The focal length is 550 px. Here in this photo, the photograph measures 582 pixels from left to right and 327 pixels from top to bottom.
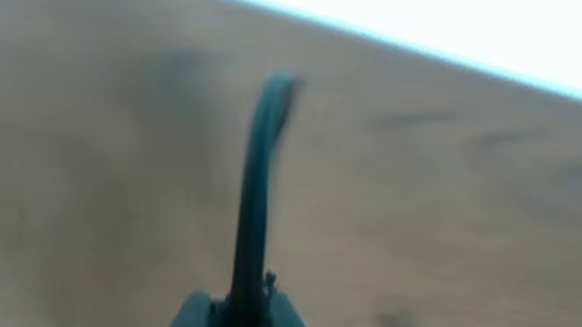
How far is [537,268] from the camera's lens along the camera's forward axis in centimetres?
49.2

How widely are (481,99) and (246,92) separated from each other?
0.793 feet

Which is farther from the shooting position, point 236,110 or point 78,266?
point 236,110

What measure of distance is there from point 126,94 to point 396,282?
0.827 ft

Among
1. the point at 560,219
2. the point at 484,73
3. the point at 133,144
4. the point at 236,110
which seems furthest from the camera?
the point at 484,73

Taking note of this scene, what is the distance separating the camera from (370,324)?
413mm

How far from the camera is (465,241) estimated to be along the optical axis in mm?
475

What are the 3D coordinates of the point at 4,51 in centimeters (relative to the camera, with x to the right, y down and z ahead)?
(-21.4, -8.3, 38.9)

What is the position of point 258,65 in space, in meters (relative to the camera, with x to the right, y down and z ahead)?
(-0.029, -0.085, 0.470)

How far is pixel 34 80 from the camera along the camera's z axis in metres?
0.389

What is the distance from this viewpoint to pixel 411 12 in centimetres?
51.6

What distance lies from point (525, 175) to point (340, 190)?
0.195 meters

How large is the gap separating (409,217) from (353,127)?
3.45 inches

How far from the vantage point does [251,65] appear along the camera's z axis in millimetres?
468

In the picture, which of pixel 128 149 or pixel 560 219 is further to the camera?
pixel 560 219

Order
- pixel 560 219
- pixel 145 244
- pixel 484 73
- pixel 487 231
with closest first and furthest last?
pixel 145 244 < pixel 487 231 < pixel 560 219 < pixel 484 73

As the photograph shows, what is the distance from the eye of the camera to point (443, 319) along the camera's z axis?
0.437m

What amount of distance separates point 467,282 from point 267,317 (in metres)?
0.409

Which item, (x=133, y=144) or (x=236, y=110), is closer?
(x=133, y=144)

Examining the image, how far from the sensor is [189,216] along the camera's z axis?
1.292 ft

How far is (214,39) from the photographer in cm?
46.4

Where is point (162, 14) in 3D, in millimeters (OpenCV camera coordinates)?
(-110, -127, 455)

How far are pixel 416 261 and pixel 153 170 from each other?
0.712 ft
